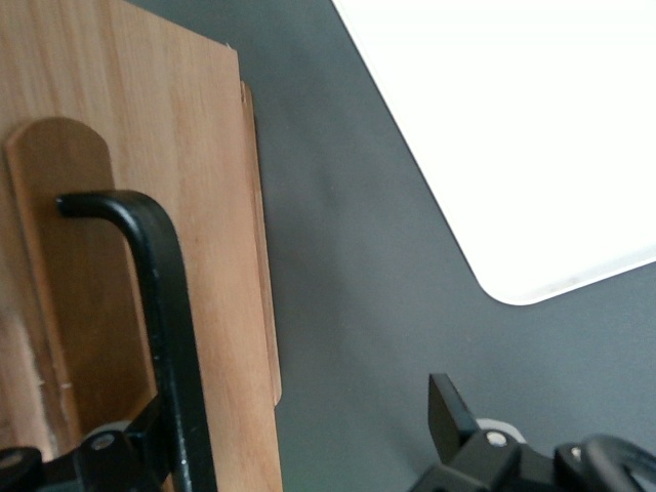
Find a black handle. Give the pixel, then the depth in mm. (165, 297), 111 millimetres
